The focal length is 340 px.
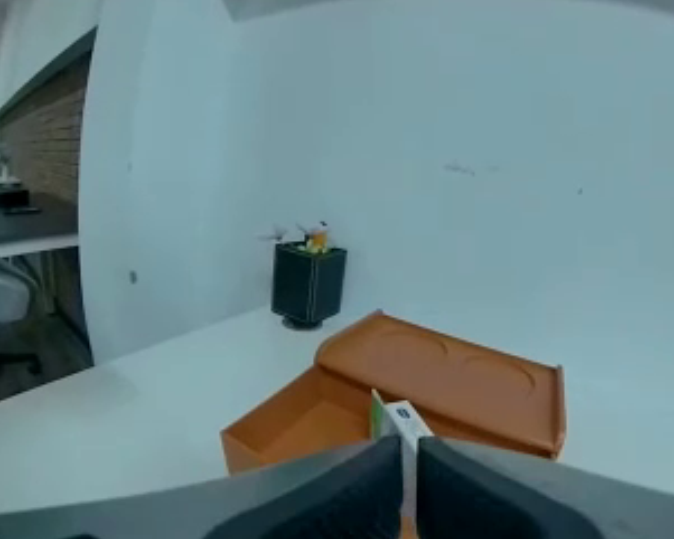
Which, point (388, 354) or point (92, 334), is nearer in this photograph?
point (388, 354)

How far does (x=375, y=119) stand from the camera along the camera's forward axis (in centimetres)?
58.7

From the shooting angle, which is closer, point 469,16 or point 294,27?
point 469,16

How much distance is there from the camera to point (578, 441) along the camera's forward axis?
0.329m

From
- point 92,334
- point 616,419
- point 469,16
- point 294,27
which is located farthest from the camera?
point 92,334

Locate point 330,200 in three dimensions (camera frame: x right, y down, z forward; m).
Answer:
(-0.015, -0.136, 0.663)

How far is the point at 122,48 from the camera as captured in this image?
60.8cm

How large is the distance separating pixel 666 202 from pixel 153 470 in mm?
712

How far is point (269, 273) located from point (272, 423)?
483mm

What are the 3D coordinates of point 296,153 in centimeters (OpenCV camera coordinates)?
(-8.9, -24.3, 69.6)

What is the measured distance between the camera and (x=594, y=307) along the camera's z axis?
41.9 cm

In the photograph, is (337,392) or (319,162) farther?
(319,162)

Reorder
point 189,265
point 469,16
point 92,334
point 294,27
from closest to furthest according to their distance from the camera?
1. point 469,16
2. point 294,27
3. point 92,334
4. point 189,265

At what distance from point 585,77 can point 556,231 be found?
0.816ft

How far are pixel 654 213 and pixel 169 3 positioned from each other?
1.039m

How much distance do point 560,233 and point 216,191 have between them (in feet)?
2.576

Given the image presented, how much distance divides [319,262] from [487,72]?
1.406ft

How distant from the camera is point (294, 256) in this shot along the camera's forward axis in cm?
60.6

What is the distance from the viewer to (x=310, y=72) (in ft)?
2.149

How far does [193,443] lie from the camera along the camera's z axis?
0.331 metres

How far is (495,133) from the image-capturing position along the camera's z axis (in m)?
0.472

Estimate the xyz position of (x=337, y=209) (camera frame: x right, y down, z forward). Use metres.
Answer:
(-0.001, -0.118, 0.656)

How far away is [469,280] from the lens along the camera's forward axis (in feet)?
1.735
